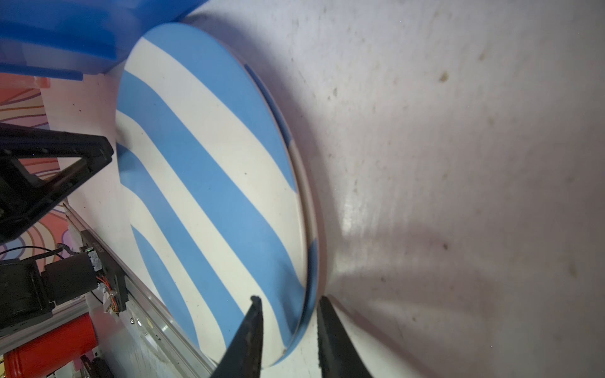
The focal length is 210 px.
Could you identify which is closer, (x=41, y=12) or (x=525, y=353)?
(x=525, y=353)

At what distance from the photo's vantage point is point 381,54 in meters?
0.07

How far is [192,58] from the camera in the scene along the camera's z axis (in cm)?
10.1

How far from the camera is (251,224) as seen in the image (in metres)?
0.10

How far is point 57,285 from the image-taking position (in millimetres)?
318

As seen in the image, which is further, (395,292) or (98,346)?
(98,346)

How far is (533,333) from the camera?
0.06 meters

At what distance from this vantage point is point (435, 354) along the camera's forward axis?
0.253 feet

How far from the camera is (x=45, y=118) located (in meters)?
0.49

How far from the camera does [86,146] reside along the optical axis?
0.508 ft

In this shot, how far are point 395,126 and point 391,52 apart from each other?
0.069 feet

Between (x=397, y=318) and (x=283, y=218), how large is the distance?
0.06 m

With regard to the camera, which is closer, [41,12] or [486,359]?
[486,359]

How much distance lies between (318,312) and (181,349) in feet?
0.75

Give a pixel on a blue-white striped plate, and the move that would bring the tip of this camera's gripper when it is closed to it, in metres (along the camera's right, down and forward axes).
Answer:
[209, 183], offset (-0.045, -0.053, 0.025)

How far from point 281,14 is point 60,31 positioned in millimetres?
126

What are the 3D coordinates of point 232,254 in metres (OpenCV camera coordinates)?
(-0.033, 0.035, 0.120)

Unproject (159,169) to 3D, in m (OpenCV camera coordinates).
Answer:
(-0.096, -0.013, 0.154)
